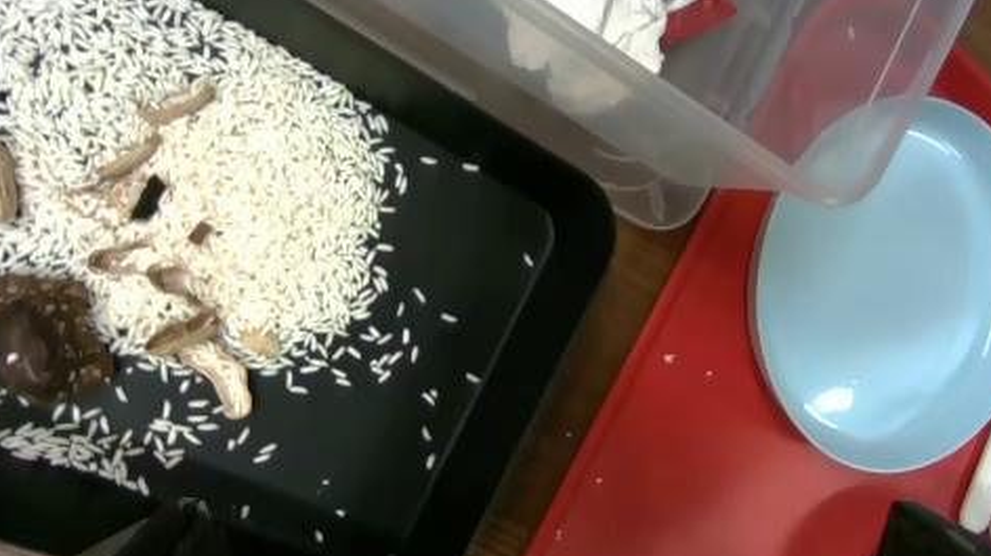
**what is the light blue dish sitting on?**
it's sitting on a red tray or mat.

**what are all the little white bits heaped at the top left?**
they look like grains of uncooked rice.

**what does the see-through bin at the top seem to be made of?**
it seems to be made of clear plastic.

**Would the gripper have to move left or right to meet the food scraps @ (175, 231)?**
left

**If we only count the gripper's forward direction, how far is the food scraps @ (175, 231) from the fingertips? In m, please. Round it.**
approx. 0.15 metres

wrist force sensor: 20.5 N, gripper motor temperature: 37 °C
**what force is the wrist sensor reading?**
20.5 N

